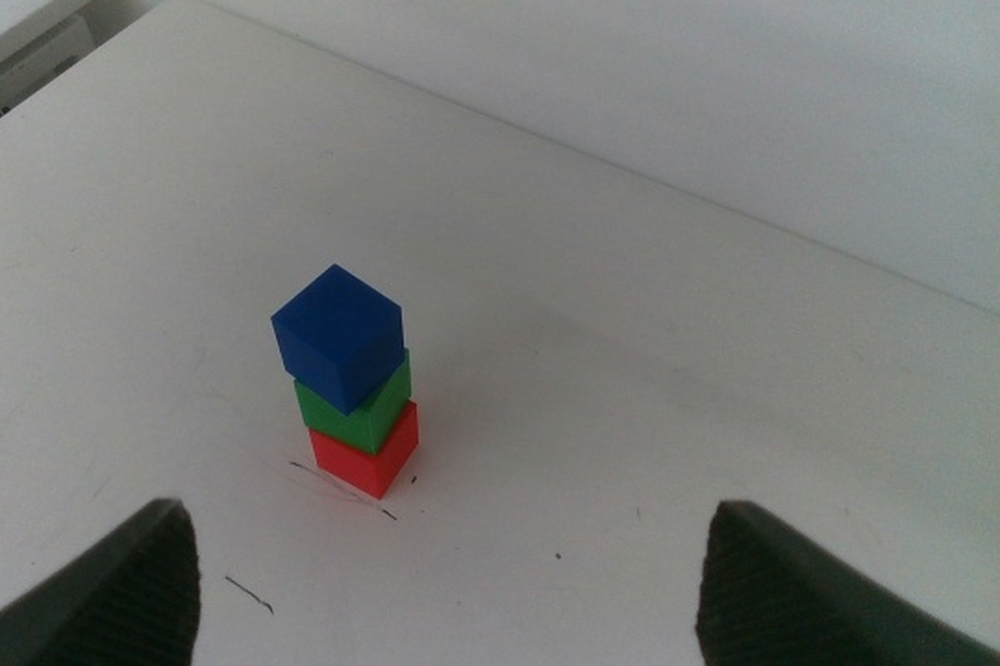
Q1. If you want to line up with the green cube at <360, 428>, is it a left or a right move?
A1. left

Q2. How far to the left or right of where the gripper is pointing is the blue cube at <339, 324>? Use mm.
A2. 42 mm left

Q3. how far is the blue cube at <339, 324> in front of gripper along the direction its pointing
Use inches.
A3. approximately 12.3 in

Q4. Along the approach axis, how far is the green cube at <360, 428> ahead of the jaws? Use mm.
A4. approximately 333 mm

